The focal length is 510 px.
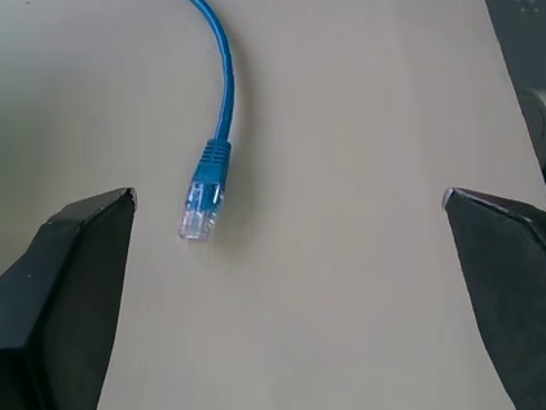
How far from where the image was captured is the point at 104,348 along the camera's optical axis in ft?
0.27

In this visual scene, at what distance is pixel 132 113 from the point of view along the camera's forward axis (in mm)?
202

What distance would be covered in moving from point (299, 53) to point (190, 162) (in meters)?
0.07

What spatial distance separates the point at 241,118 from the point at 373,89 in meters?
0.06

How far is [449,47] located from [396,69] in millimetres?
30

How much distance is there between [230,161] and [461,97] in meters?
0.10

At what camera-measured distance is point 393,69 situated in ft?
0.74

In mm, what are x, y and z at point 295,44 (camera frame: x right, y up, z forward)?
(10, 72, 225)

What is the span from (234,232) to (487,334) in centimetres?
10.8

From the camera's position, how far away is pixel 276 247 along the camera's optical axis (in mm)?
183

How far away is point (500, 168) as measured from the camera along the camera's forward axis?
20.7 centimetres

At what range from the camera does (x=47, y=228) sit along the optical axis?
0.08 meters

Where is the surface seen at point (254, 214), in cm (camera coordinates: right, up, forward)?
(-0.7, -0.3, 18.9)

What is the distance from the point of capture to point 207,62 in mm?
217

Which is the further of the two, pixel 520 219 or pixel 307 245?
pixel 307 245

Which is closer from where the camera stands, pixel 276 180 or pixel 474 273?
pixel 474 273

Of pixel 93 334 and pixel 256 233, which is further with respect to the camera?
pixel 256 233

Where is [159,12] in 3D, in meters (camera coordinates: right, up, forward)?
(-0.052, 0.088, 0.226)

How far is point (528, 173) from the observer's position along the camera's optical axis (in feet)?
0.68

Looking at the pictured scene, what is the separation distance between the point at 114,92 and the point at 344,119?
0.314ft

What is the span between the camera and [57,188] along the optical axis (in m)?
0.18
